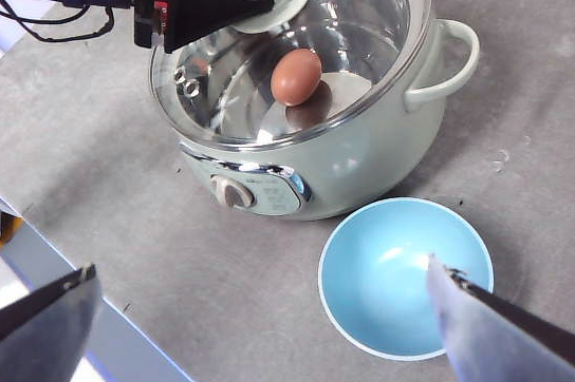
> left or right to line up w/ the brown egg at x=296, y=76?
Right.
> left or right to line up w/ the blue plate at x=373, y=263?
Right.
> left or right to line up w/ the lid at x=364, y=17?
Right.
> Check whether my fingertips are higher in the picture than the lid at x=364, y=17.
No.
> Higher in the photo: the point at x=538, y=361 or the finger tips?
The finger tips.
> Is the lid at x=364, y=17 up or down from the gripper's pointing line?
Up.
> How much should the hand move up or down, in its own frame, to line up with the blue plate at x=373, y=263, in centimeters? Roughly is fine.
Down: 13 cm.
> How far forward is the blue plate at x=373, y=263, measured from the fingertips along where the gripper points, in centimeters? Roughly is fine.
About 23 cm.
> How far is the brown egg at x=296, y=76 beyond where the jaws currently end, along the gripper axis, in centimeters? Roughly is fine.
About 32 cm.
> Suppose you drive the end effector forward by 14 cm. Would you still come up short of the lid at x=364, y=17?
Yes.
